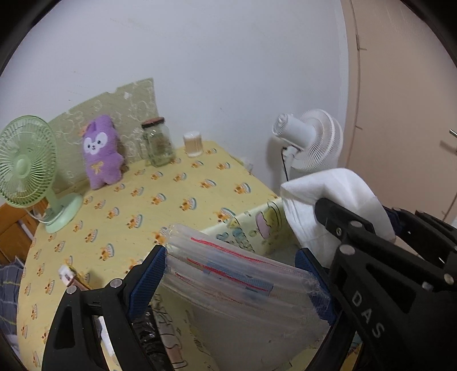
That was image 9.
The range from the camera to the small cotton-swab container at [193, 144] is 0.505 m.
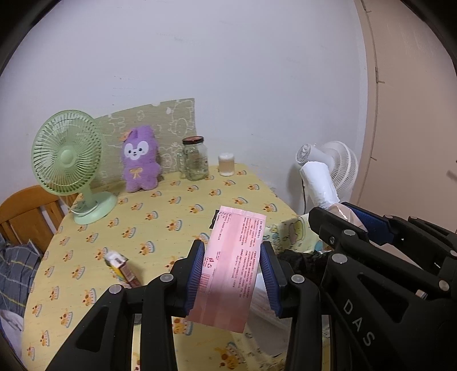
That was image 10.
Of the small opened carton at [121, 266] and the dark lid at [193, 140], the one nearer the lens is the small opened carton.
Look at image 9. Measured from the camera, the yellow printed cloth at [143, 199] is 0.370 m away.
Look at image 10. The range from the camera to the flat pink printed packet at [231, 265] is 0.110 m.
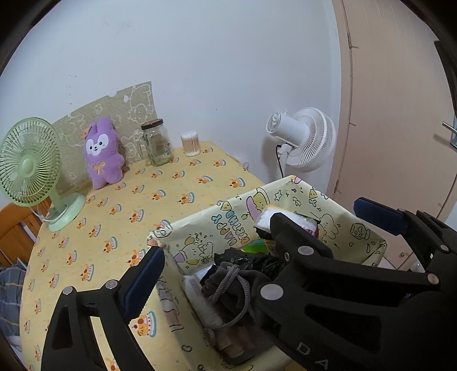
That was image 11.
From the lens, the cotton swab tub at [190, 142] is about 0.525 m away.
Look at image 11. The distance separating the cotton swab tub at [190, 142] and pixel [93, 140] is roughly 0.326 m.
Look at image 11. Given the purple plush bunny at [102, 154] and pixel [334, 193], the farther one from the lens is pixel [334, 193].
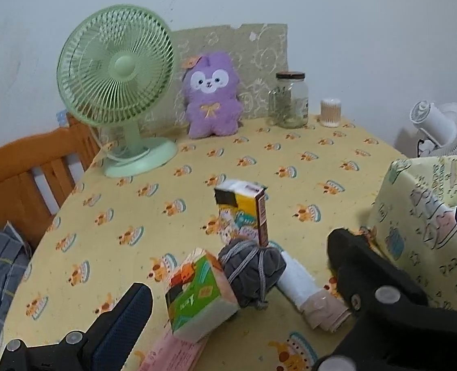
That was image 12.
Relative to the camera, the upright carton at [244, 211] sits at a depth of 0.235 m.
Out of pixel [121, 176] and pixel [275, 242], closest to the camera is pixel [275, 242].
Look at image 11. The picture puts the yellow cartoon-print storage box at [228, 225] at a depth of 0.198 m.
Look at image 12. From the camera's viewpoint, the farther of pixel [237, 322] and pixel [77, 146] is pixel [77, 146].
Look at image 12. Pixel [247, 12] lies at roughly 0.545 m from the camera.
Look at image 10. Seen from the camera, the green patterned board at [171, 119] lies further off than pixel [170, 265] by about 0.274 m.
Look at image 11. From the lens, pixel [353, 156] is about 0.900 m away.
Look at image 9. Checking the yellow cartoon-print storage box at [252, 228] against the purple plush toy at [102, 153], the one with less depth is the yellow cartoon-print storage box.
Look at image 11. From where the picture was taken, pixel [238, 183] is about 0.394 m away.
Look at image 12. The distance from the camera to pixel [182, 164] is 0.482 m.
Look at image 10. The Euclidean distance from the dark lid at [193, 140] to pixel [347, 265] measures 0.535 m.
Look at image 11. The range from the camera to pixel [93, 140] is 0.405 m.
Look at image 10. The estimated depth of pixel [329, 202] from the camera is 0.120 m.
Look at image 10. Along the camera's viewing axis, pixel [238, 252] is 0.116 m out.
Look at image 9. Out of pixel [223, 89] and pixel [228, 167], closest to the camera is pixel [228, 167].
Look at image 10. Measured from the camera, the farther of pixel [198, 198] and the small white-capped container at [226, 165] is the small white-capped container at [226, 165].
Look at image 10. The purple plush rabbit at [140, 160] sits 0.502 m from the camera.
